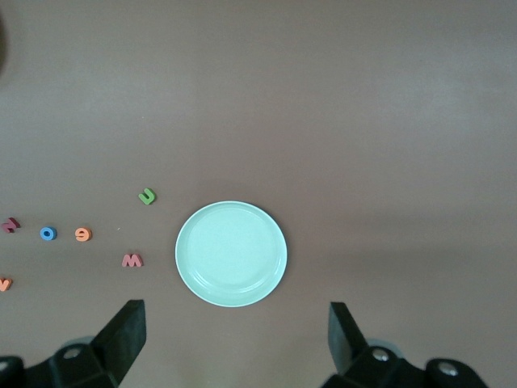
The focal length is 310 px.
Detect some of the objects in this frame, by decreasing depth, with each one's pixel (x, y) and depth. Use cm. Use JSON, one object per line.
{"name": "pink letter m", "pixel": [132, 260], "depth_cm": 58.2}
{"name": "turquoise plate", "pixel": [229, 254], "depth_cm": 57.4}
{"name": "blue letter o", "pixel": [48, 233], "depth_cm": 57.1}

